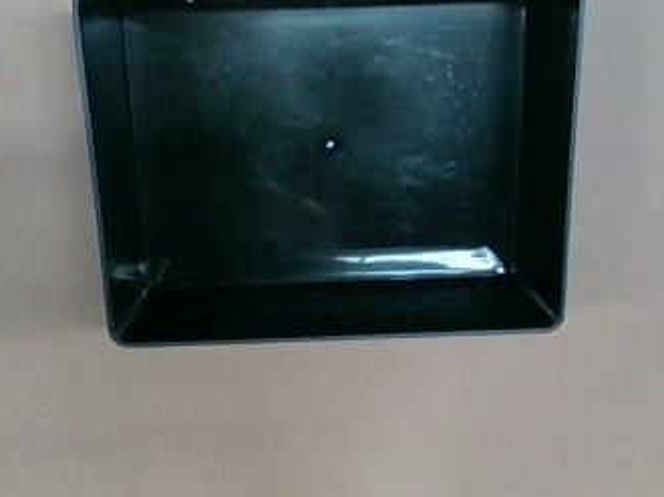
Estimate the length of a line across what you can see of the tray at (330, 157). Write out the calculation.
True span ≈ 32.4 cm
Edge pixels: (94, 167), (570, 151)
Span in the image = √((570 − 94)² + (167 − 151)²) = 476 px
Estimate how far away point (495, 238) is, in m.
0.63
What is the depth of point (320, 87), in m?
0.59
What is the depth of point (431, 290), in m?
0.61
